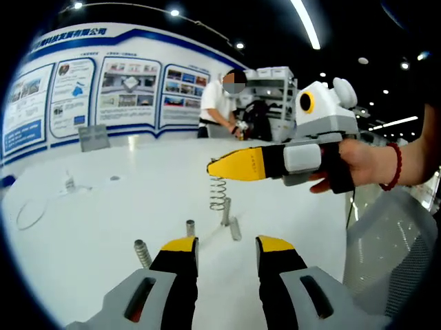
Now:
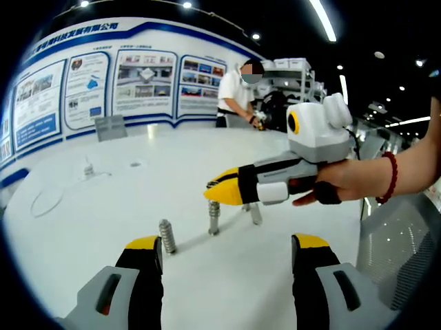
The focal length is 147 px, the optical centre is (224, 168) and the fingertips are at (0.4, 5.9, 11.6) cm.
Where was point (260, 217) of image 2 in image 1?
[240, 232]
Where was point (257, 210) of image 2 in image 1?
[236, 225]
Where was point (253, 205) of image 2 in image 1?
[233, 220]
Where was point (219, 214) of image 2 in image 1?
[194, 233]
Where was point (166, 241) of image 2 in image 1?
[144, 261]
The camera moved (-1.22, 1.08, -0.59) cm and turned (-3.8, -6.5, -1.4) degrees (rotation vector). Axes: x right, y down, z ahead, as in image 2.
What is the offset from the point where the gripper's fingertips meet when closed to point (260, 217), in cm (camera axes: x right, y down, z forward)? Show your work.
Match in image 1: (240, 232)
Lens distortion: small
Without the rotation = (240, 232) rotated by (3.8, 6.5, 1.4) degrees = (255, 222)
Parallax in x = 255 - 260 = -5 px, too small to triangulate
Estimated depth ≈ 24.7 cm
Right of the camera ≈ 6.6 cm
Down from the camera ≈ 8.7 cm
From the fingertips = (right, down, depth) - fingertips = (6.6, 8.7, 24.7) - (0.4, 5.9, 11.6) = (6.2, 2.8, 13.1) cm
If I closed now, would that point be between the fingertips? no
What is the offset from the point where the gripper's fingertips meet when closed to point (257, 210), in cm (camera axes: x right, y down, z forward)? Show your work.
Match in image 1: (236, 225)
Lens distortion: small
Without the rotation = (236, 225) rotated by (3.8, 6.5, 1.4) degrees = (251, 215)
Parallax in x = 251 - 257 = -6 px, too small to triangulate
Estimated depth ≈ 26.3 cm
Right of the camera ≈ 6.2 cm
Down from the camera ≈ 7.8 cm
From the fingertips = (right, down, depth) - fingertips = (6.2, 7.8, 26.3) - (0.4, 5.9, 11.6) = (5.8, 1.9, 14.7) cm
If I closed now, would that point be between the fingertips? no
